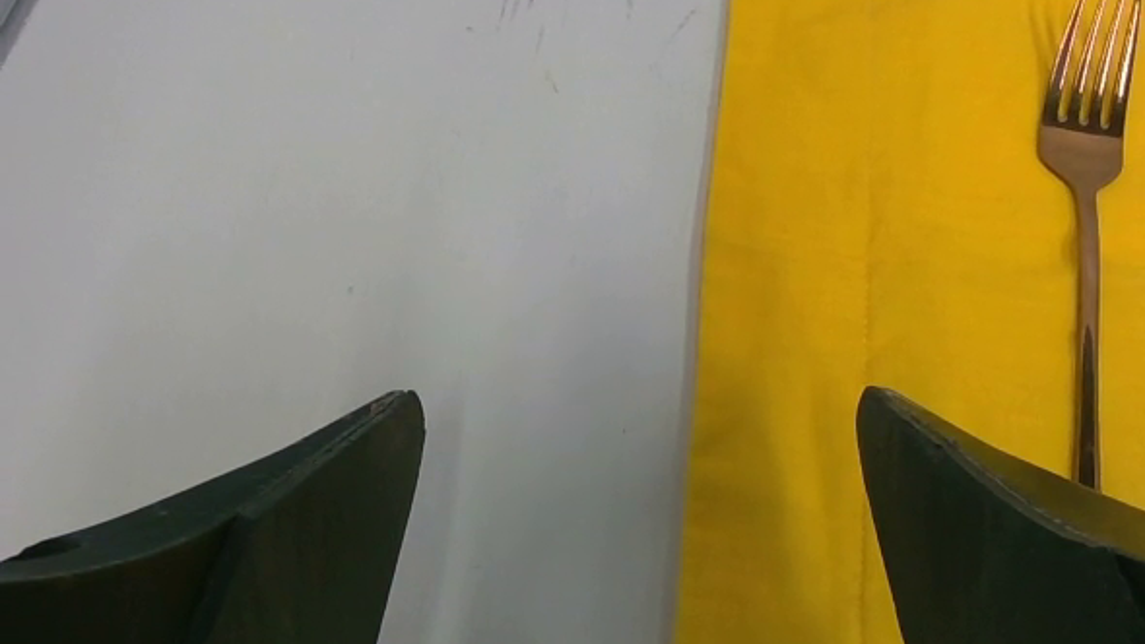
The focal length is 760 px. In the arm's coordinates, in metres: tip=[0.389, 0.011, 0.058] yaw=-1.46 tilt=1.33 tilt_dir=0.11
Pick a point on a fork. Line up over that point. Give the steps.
Fork: pixel (1083, 113)
Spot straight below the gripper: (638, 467)
Error right in the picture ≈ 0.131 m
Error up in the picture ≈ 0.103 m
Picture right, in the arm's axes = (cos(yaw), sin(yaw)) = (cos(-1.46), sin(-1.46)) = (0.111, -0.994)
Picture up, in the arm's axes = (-sin(yaw), cos(yaw)) = (0.994, 0.111)
Move = error right × picture right + error up × picture up = 0.131 × (0.111, -0.994) + 0.103 × (0.994, 0.111) = (0.117, -0.119) m
Goal = tip + move = (0.389, 0.011) + (0.117, -0.119) = (0.506, -0.108) m
Length of the move = √(0.117² + (-0.119)²) = 0.167 m
Lined up already (within 0.02 m)? 0.167 ≥ 0.02, so no
